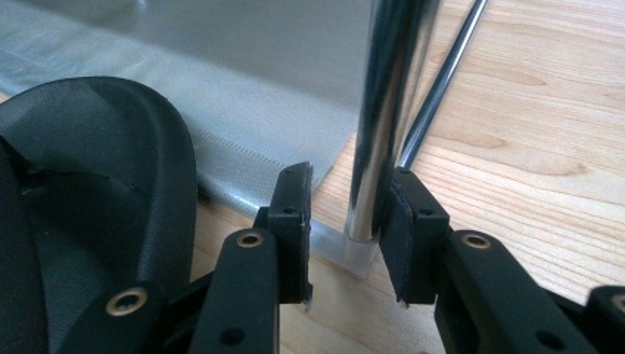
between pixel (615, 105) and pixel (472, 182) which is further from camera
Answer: pixel (615, 105)
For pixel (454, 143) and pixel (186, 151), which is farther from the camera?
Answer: pixel (454, 143)
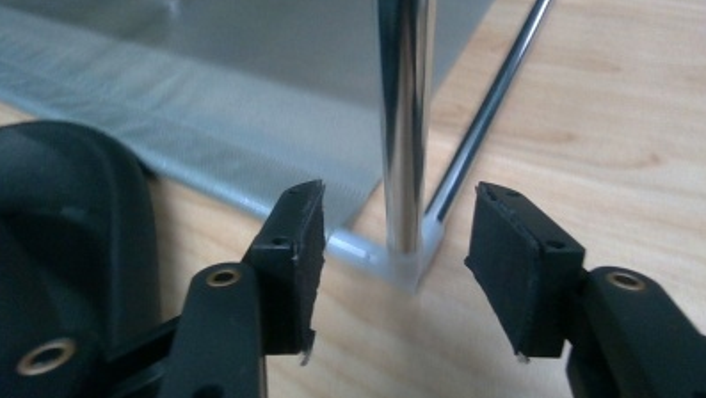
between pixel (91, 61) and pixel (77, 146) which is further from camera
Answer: pixel (91, 61)
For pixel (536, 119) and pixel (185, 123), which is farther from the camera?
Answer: pixel (185, 123)
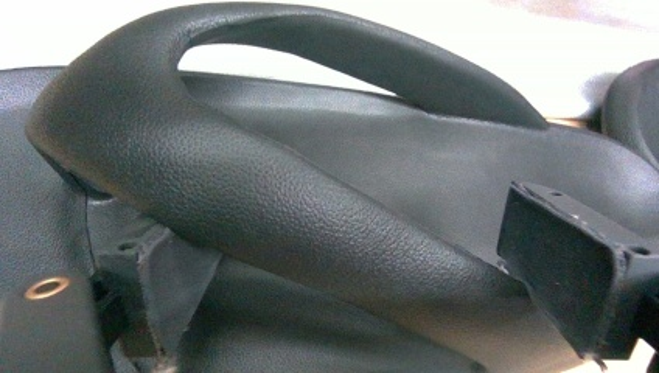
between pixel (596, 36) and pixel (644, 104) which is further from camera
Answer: pixel (596, 36)
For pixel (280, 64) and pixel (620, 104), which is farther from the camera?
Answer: pixel (620, 104)
